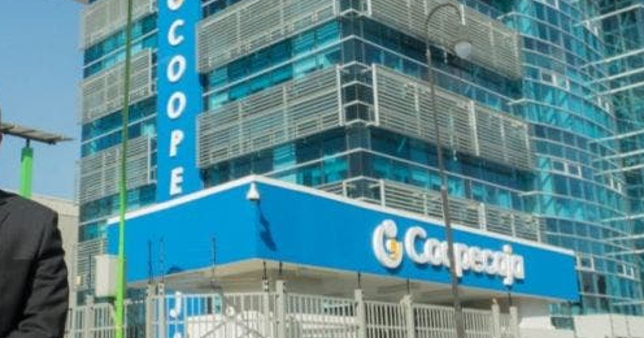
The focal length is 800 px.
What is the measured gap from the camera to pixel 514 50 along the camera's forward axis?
38.3 meters

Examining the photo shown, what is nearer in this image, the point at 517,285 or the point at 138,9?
the point at 517,285

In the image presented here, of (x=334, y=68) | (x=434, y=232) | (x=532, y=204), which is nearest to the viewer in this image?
(x=434, y=232)

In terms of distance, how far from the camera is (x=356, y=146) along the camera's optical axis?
3058 centimetres

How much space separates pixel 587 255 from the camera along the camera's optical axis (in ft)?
132

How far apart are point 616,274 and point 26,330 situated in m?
43.0

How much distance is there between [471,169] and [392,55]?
5961 mm

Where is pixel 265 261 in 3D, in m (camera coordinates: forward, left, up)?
(20.00, 1.42, -2.32)

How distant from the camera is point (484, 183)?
34963 millimetres

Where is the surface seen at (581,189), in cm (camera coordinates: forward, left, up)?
(4116, -1261, -99)

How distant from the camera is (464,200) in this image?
3303cm

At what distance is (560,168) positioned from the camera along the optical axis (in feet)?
132

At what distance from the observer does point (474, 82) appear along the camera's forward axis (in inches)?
1435

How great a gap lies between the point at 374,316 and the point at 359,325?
718mm

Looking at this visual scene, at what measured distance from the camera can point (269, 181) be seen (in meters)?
20.0

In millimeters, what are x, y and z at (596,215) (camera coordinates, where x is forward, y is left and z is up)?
(41880, -13574, -2296)

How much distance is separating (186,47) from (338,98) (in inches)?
431

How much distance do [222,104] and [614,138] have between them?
22865 millimetres

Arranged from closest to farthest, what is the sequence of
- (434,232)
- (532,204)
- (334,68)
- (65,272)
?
(65,272) → (434,232) → (334,68) → (532,204)

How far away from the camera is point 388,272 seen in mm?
22508

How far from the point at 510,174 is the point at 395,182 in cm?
830

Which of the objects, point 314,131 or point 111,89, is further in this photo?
point 111,89

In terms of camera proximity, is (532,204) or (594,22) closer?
(532,204)
